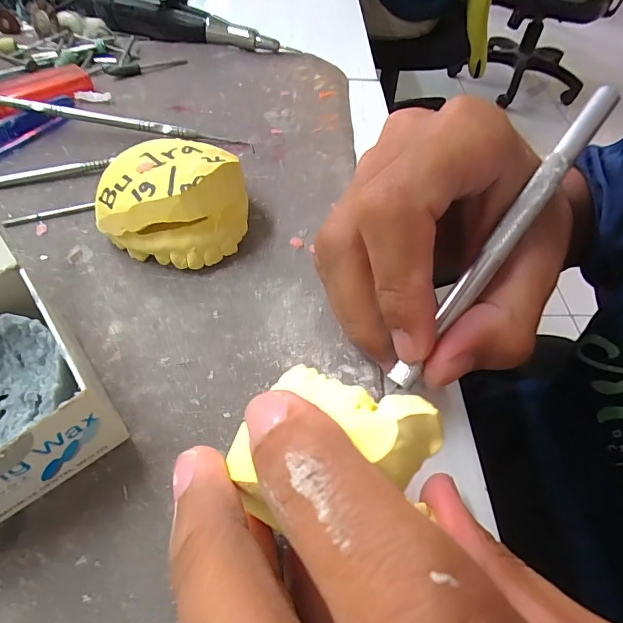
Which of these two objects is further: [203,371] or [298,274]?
[298,274]

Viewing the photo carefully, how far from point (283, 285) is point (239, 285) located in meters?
0.018

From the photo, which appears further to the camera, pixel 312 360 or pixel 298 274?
pixel 298 274

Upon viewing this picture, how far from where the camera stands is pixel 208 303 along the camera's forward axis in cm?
16.7

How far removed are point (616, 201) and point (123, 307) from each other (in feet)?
1.045

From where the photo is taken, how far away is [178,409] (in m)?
0.141

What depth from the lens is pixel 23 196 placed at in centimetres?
19.9

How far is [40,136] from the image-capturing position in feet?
0.729

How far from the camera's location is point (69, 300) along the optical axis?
164 mm

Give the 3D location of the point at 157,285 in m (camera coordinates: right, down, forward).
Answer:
(-0.064, -0.011, 0.171)

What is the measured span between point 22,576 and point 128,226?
0.380 feet

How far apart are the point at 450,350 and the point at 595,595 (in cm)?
23.6

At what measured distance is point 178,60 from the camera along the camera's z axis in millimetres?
286

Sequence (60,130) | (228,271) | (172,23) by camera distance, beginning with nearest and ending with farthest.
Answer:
(228,271), (60,130), (172,23)

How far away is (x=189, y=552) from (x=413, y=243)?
3.22 inches

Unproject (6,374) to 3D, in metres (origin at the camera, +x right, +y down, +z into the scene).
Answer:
(-0.097, 0.020, 0.131)

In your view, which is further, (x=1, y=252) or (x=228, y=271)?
(x=228, y=271)

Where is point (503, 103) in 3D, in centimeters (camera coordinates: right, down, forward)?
(80.7, -87.3, 173.6)

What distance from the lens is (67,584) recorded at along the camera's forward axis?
0.364ft

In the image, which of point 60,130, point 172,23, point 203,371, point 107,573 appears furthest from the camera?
point 172,23

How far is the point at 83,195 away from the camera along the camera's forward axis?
0.660ft

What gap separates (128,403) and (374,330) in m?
0.087

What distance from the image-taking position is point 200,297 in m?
0.168
